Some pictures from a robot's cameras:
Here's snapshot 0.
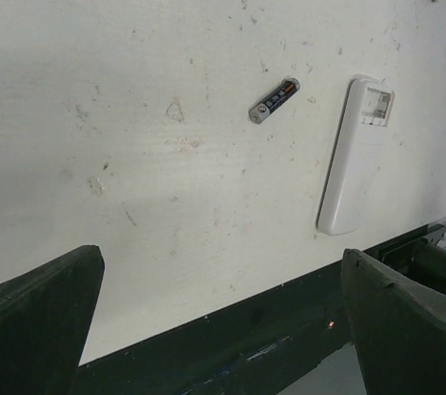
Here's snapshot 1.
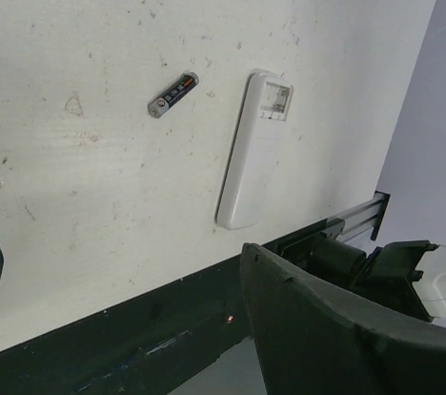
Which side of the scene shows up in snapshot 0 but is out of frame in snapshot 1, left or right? left
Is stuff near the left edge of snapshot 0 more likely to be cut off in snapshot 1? yes
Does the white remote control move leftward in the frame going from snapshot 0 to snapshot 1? yes
